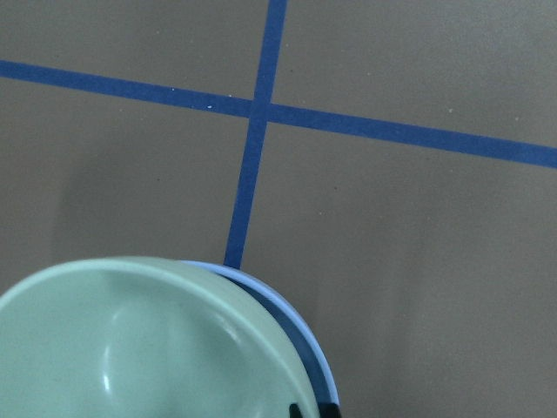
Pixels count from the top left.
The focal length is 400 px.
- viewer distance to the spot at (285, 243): 221 millimetres
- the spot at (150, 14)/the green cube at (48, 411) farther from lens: No green cube visible
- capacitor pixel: Not found
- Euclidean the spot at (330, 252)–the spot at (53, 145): 175 millimetres
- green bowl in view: 1
